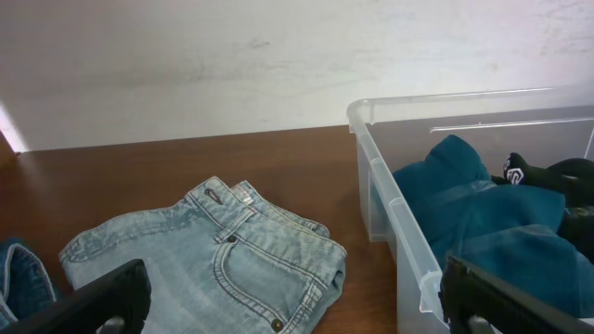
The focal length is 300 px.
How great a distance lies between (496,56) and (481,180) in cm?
42.2

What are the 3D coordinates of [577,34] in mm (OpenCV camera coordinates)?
(527, -251, 564)

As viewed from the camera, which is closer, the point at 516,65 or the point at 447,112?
the point at 447,112

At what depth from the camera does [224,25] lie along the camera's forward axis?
537mm

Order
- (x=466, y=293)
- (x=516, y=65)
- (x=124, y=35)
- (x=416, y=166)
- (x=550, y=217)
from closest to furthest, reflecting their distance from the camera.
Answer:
(x=466, y=293)
(x=550, y=217)
(x=416, y=166)
(x=124, y=35)
(x=516, y=65)

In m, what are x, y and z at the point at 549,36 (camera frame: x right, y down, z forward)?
(0.475, -0.248, 0.563)

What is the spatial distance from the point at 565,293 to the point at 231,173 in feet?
1.364

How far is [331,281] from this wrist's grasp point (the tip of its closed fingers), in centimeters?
18.7

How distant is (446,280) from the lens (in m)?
0.092

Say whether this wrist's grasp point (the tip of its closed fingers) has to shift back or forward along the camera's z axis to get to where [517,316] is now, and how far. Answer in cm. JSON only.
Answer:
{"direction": "back", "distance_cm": 3.2}

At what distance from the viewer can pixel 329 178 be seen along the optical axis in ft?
1.500

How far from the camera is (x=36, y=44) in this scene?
0.541 m

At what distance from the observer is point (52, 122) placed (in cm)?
61.1

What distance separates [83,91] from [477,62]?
77.1 cm

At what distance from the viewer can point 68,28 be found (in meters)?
0.529

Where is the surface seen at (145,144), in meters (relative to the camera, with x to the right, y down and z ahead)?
(-0.318, -0.049, 0.624)

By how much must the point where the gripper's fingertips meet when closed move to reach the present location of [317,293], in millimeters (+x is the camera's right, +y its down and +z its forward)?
(17, 71, 156)

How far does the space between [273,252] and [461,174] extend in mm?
200

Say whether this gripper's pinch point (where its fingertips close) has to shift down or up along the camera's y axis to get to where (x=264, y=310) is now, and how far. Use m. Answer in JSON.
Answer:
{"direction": "down", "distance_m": 0.078}

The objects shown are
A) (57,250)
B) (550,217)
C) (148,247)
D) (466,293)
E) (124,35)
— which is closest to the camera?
(466,293)

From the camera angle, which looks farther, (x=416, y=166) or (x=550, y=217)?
(x=416, y=166)

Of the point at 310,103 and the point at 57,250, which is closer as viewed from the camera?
the point at 57,250

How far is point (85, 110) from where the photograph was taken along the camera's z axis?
602 mm

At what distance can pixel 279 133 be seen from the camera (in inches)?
24.27

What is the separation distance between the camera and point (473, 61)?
1.912 feet

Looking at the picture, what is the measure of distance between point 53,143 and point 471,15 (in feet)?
2.855

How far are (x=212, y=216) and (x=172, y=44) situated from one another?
377mm
